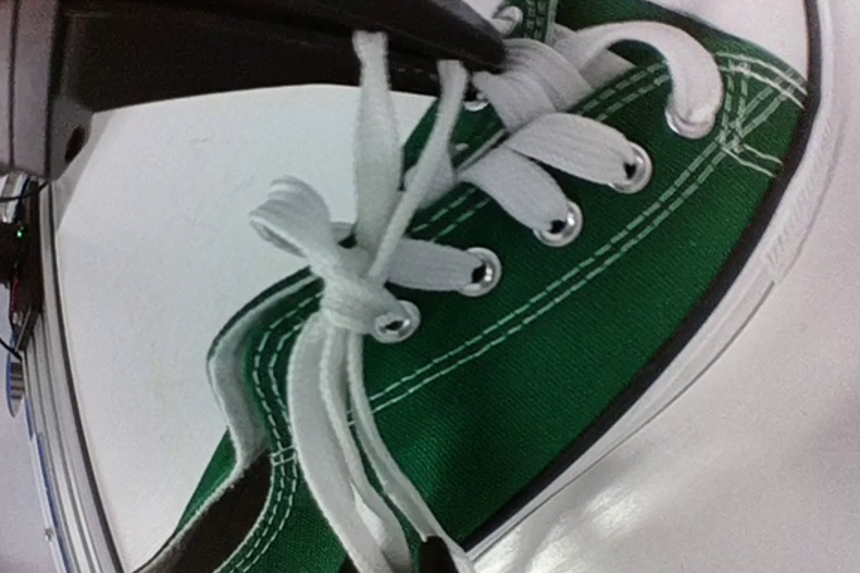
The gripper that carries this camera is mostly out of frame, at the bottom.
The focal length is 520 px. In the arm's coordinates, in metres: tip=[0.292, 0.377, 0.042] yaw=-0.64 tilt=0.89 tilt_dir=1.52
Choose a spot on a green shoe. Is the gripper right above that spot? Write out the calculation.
Green shoe: pixel (571, 272)
Spot straight below the gripper: (451, 537)
Error right in the picture: about 0.033 m
Error up in the picture: about 0.053 m
Picture right, in the arm's axes = (cos(yaw), sin(yaw)) = (cos(-0.64), sin(-0.64)) = (0.802, -0.597)
Picture up, in the arm's axes = (-sin(yaw), cos(yaw)) = (0.597, 0.802)
Move = error right * picture right + error up * picture up = 0.033 * (0.802, -0.597) + 0.053 * (0.597, 0.802) = (0.058, 0.023) m
Target = tip + move = (0.292, 0.377) + (0.058, 0.023) = (0.350, 0.400) m
Distance to move = sqrt(0.058^2 + 0.023^2) = 0.062 m
Lined up (within 0.02 m)? 0.062 >= 0.02, so no
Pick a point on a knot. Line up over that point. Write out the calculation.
Knot: pixel (293, 220)
Spot straight below the gripper: (451, 537)
Error right in the picture: about 0.001 m
Error up in the picture: about 0.058 m
Picture right, in the arm's axes = (cos(yaw), sin(yaw)) = (cos(-0.64), sin(-0.64)) = (0.802, -0.597)
Picture up, in the arm's axes = (-sin(yaw), cos(yaw)) = (0.597, 0.802)
Move = error right * picture right + error up * picture up = 0.001 * (0.802, -0.597) + 0.058 * (0.597, 0.802) = (0.035, 0.046) m
Target = tip + move = (0.292, 0.377) + (0.035, 0.046) = (0.327, 0.423) m
Distance to move = sqrt(0.035^2 + 0.046^2) = 0.058 m
Already lined up (within 0.02 m)? 0.058 >= 0.02, so no
